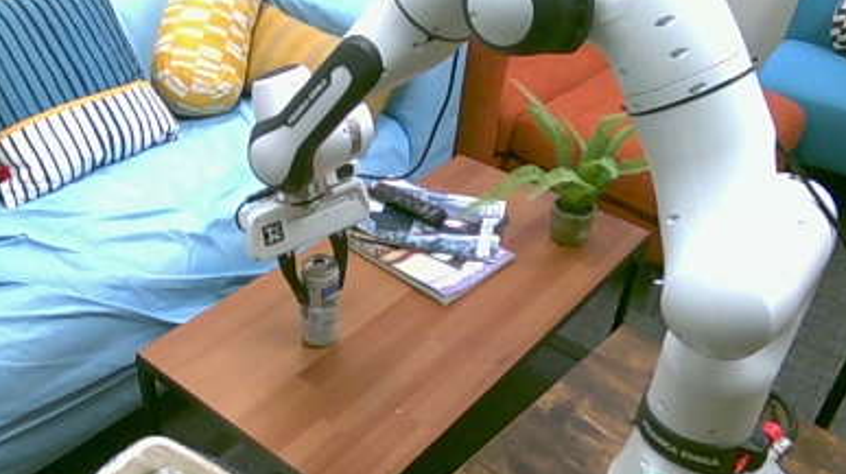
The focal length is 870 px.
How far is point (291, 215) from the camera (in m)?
1.239
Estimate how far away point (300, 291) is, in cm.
129.1
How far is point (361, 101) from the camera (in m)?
0.977
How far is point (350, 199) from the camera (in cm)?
127.5
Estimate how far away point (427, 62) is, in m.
0.949
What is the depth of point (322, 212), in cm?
125.9
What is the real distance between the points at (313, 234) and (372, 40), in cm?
38.7
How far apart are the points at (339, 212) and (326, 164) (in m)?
0.192
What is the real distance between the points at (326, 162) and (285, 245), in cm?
19.8
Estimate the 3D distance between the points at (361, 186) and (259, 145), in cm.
24.6
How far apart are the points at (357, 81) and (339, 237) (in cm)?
37.8
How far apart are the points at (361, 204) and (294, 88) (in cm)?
22.4
